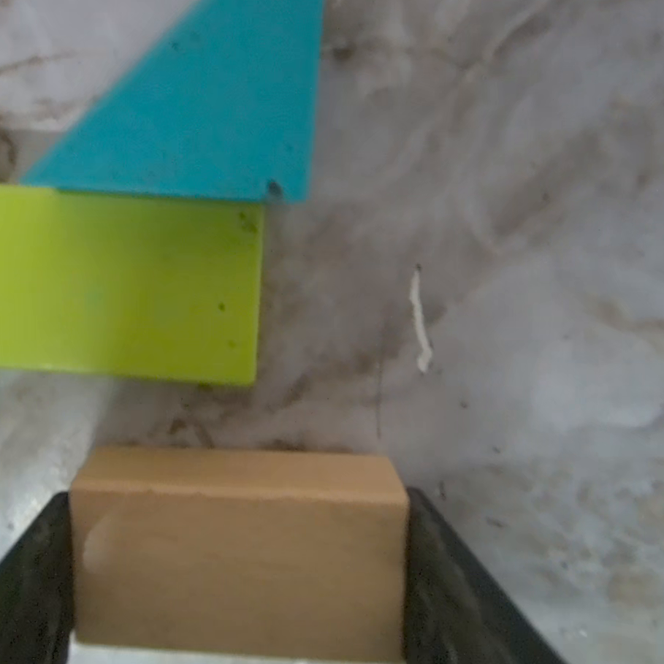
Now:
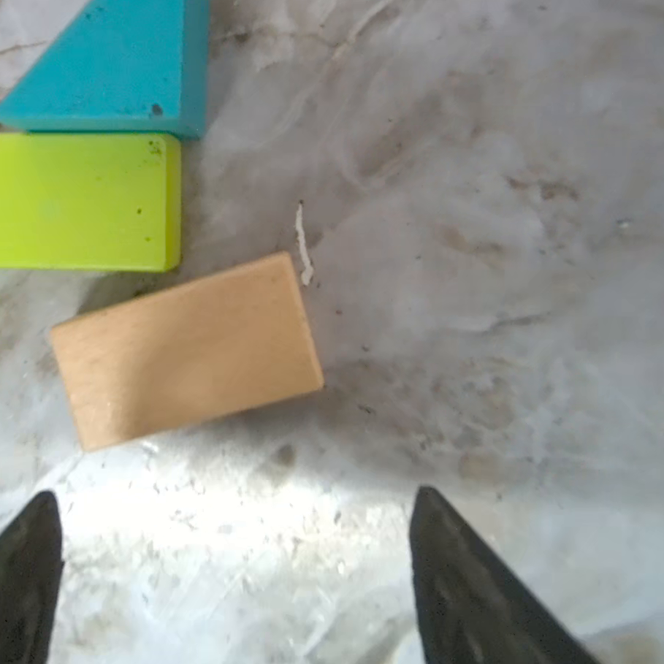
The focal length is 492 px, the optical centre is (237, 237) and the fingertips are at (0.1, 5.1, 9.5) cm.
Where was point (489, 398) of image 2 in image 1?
[647, 506]
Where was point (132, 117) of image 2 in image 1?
[236, 195]
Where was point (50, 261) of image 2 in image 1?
[94, 365]
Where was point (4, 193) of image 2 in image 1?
[31, 272]
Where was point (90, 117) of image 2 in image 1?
[174, 192]
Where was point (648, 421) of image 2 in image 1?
out of view
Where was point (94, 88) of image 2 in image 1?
[180, 150]
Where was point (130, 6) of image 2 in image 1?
[237, 35]
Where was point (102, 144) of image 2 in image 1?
[172, 214]
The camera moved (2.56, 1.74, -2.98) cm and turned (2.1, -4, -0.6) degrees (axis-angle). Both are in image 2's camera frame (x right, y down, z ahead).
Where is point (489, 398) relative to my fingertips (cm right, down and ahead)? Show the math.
Match in image 1: (647, 506)
Lens distortion: small
With the camera's turn undone = (647, 506) rotated by (-2.1, 4, 0.6) degrees = (716, 553)
Parallax in x = 716 - 489 = 227 px
Pixels from centre = 716 - 237 = 479 px
Depth = (focal length * move right - pixels from centre * move ahead) / parallax = (492 * 2.56 - 479 * (-2.98)) / 227 = (1259.52 - (-1427.42)) / 227 = 2686.94 / 227 = 11.8 cm
Right of the camera: about 6.0 cm
Down from the camera: about 3.6 cm
Offset = (right, down, depth) - fingertips = (6.0, 3.6, 11.8) - (0.1, 5.1, 9.5) = (5.9, -1.5, 2.3) cm
If I closed now, would that point be between the fingertips? no
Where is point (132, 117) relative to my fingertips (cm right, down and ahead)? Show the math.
Match in image 1: (236, 195)
Lens distortion: small
With the camera's turn undone = (236, 195) rotated by (-2.1, 4, 0.6) degrees = (271, 213)
Parallax in x = 271 - 132 = 139 px
Pixels from centre = 271 - 237 = 34 px
Depth = (focal length * move right - pixels from centre * move ahead) / parallax = (492 * 2.56 - 34 * (-2.98)) / 139 = (1259.52 - (-101.32)) / 139 = 1360.84 / 139 = 9.8 cm
Right of the camera: about -2.1 cm
Down from the camera: about -2.2 cm
Offset = (right, down, depth) - fingertips = (-2.1, -2.2, 9.8) - (0.1, 5.1, 9.5) = (-2.2, -7.3, 0.3) cm
If I closed now, would that point be between the fingertips? no
